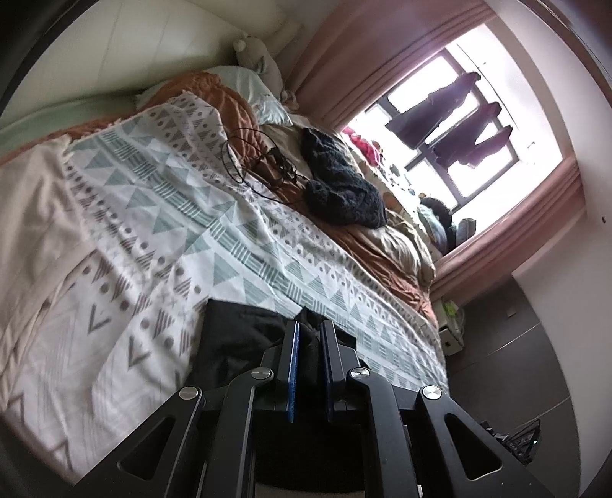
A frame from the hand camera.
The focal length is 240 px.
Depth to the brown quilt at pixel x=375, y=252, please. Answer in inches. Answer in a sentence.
The z-distance from the camera to the brown quilt at pixel x=375, y=252 is 39.5 in.
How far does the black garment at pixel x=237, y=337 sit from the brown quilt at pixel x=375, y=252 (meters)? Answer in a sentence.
As the crow flies, the brown quilt at pixel x=375, y=252 to the black garment at pixel x=237, y=337 is 0.778 m.
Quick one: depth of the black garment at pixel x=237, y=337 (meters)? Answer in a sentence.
The camera is separated from the black garment at pixel x=237, y=337 by 0.372 m.
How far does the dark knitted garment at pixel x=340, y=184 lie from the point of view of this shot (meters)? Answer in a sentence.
The camera is separated from the dark knitted garment at pixel x=340, y=184 by 0.960 m.
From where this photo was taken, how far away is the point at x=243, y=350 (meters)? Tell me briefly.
The point at x=243, y=350 sits 0.365 m from the camera.
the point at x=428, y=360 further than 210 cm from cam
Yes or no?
no
